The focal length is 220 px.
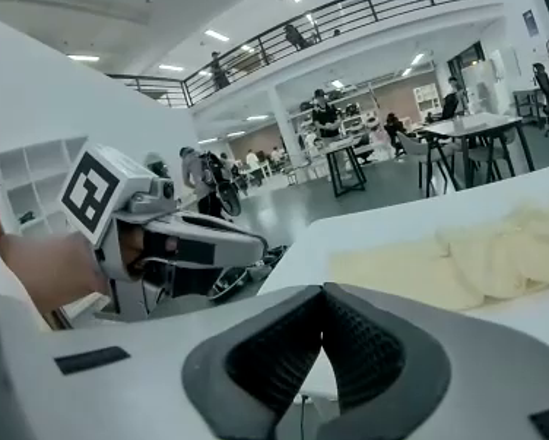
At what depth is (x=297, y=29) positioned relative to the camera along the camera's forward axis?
396.8cm

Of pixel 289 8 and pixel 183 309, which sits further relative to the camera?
pixel 289 8

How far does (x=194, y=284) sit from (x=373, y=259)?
0.401 m

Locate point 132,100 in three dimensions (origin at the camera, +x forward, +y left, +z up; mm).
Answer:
(2641, 2065, 1533)

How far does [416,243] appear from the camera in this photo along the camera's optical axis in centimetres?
46.3

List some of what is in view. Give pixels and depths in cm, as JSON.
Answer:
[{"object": "pants", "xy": [519, 243], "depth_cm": 26.6}]

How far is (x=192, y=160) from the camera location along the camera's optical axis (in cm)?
287.3

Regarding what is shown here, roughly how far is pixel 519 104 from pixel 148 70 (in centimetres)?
1116.8

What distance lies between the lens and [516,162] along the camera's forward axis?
167.1cm

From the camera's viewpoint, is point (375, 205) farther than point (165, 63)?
No

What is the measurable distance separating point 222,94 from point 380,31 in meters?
3.884

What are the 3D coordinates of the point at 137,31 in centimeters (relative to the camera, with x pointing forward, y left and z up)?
(480.0, 442.5, 518.9)

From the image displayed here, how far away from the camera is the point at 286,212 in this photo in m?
3.587

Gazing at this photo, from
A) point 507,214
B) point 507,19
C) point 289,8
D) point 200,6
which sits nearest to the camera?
point 507,214

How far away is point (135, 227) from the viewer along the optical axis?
0.185 meters

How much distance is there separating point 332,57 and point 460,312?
4919 mm

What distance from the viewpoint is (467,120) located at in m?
1.377

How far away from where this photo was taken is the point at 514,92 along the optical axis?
2230mm
